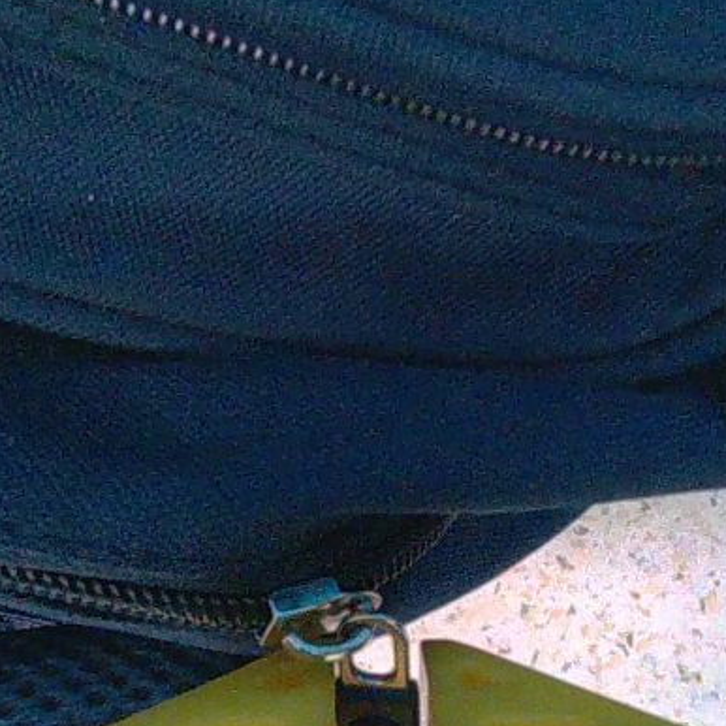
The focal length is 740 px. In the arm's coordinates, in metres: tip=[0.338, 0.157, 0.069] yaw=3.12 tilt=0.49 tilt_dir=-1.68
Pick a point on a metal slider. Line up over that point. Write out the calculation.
Metal slider: at (316, 610)
Where the gripper would land: (386, 679)
Error right in the picture ≈ -0.009 m
Error up in the picture ≈ 0.010 m
Picture right, in the arm's axes = (cos(yaw), sin(yaw)) = (cos(3.12), sin(3.12)) = (-1.000, 0.022)
Picture up, in the arm's axes = (-sin(yaw), cos(yaw)) = (-0.022, -1.000)
Move = error right × picture right + error up × picture up = -0.009 × (-1.000, 0.022) + 0.010 × (-0.022, -1.000) = (0.009, -0.010) m
Target = tip + move = (0.338, 0.157) + (0.009, -0.010) = (0.347, 0.147) m
Length of the move = √(0.009² + (-0.010)²) = 0.013 m
Lined up to begin with (within 0.02 m)? 0.013 < 0.02, so yes
